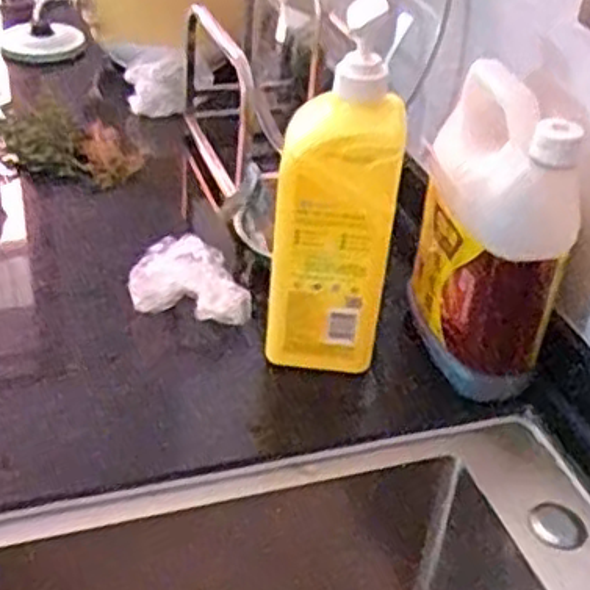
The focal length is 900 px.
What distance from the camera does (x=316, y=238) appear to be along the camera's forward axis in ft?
2.107

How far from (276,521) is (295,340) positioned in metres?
0.137

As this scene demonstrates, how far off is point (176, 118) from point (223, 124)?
59 millimetres

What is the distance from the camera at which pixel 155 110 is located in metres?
1.086

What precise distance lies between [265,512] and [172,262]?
25.3 centimetres

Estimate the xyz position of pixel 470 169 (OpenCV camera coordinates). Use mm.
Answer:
(127, -91, 658)

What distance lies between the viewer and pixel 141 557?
2.065 feet

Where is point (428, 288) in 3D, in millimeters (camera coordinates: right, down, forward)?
(106, -5, 723)

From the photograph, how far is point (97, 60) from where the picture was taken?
3.996 ft

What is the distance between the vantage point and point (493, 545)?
2.345 ft

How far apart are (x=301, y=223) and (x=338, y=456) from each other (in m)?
0.173

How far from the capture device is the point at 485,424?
2.308ft

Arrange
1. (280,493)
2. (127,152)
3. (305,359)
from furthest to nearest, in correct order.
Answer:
(127,152)
(305,359)
(280,493)

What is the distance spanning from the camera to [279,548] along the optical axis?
668 millimetres

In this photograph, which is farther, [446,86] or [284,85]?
[284,85]

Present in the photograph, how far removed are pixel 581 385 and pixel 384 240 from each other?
187 millimetres

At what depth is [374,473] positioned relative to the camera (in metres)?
0.658

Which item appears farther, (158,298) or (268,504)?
(158,298)

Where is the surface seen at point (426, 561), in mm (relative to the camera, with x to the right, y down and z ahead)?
(102, 207, 712)

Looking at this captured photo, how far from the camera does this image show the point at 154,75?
105.5cm

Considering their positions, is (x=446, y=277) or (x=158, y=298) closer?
(x=446, y=277)

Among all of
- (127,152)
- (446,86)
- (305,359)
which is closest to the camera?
(305,359)

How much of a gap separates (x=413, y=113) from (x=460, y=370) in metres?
0.265
